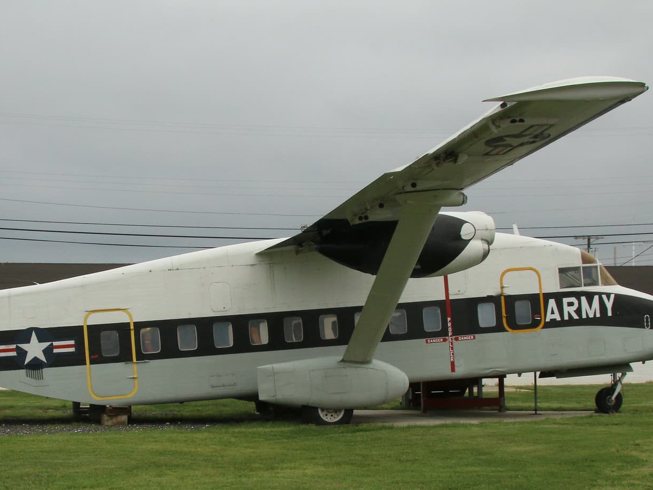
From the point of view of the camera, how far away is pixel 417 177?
38.2ft

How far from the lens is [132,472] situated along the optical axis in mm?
9427

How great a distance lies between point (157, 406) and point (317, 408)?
7.17 metres

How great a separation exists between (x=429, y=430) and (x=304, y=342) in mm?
2832

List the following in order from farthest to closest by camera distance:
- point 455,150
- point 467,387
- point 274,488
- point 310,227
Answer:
1. point 467,387
2. point 310,227
3. point 455,150
4. point 274,488

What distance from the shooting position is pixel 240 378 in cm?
1493

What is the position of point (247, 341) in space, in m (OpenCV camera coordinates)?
(-1.41, 1.73, 14.97)

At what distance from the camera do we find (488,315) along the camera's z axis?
15.7 metres

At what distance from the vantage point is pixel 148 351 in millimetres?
14708

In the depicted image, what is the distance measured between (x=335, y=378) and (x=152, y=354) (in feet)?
10.7

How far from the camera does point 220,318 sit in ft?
49.0

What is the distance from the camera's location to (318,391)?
14.4 metres

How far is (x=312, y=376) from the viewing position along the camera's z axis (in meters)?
14.5

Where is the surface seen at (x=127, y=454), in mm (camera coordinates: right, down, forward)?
(-2595, 2736, 10789)

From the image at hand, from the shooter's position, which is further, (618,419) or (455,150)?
(618,419)

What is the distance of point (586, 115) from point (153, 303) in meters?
8.26

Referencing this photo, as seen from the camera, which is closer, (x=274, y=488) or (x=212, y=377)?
(x=274, y=488)

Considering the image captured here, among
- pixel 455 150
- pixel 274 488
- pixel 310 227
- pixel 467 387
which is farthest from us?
pixel 467 387

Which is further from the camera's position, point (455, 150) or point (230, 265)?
point (230, 265)

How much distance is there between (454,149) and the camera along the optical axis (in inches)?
415

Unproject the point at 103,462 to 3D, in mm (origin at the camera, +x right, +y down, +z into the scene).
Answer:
(-2721, 2666, 10103)

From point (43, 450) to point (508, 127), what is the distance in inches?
289

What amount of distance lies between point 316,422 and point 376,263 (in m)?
2.97
